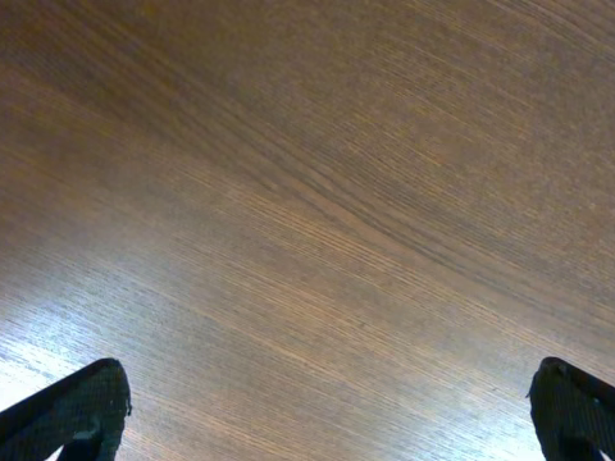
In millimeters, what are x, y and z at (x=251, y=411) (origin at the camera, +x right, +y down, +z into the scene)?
(-41, 134, 309)

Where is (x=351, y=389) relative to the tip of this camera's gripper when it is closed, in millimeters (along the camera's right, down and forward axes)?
(27, 82, 204)

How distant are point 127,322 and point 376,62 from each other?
0.818 ft

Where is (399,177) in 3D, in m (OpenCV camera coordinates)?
(0.061, -0.035, 0.274)

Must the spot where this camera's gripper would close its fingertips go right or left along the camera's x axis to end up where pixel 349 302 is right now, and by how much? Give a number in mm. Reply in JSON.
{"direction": "right", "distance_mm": 24}

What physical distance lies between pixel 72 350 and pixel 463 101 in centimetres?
32.6

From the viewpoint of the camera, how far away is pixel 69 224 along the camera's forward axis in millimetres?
300

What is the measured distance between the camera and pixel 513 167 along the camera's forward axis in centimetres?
26.6

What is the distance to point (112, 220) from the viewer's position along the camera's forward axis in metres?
0.297

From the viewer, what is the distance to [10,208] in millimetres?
302

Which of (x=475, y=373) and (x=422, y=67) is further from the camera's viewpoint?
(x=475, y=373)

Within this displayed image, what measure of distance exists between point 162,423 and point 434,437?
0.668ft

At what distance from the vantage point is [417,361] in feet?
0.957

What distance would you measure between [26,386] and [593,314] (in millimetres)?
416

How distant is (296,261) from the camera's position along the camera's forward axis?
289mm

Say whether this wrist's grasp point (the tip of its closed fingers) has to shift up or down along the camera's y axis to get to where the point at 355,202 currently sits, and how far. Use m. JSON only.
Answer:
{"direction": "up", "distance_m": 0.053}

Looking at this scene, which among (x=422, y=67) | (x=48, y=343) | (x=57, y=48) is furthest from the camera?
(x=48, y=343)

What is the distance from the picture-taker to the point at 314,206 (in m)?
0.282

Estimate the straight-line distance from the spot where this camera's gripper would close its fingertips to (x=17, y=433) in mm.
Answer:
58

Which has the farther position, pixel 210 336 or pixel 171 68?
pixel 210 336

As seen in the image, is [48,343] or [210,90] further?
[48,343]

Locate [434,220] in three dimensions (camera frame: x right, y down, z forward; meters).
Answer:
(0.086, -0.006, 0.276)

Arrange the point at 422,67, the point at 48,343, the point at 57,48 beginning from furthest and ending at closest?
the point at 48,343 → the point at 57,48 → the point at 422,67

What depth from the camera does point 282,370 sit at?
0.991 ft

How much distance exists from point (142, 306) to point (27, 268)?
87 mm

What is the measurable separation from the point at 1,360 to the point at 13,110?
18.2cm

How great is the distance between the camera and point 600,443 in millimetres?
69
